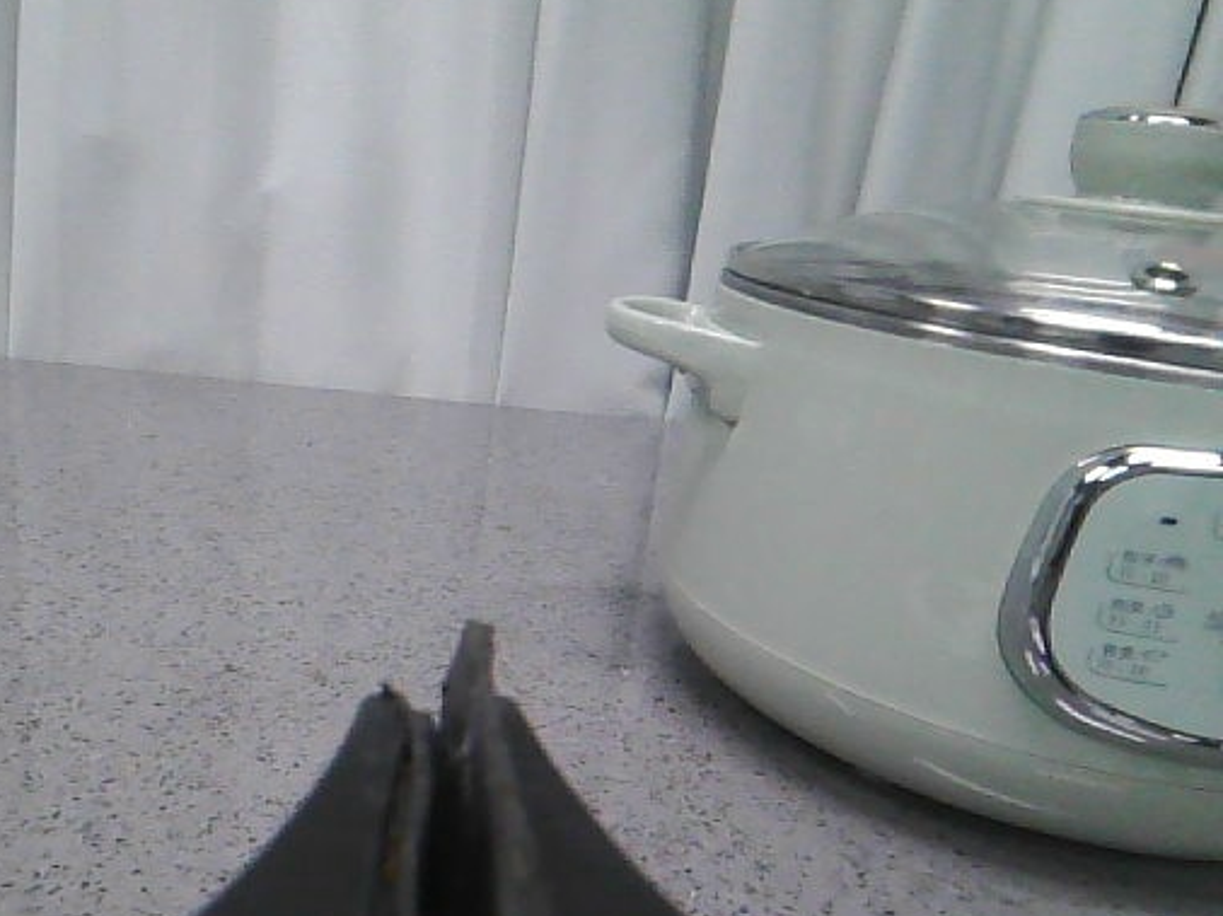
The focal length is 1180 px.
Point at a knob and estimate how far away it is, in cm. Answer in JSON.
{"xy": [1149, 153], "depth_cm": 34.5}
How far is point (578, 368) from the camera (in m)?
0.783
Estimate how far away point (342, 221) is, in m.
0.746
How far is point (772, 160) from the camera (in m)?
0.738
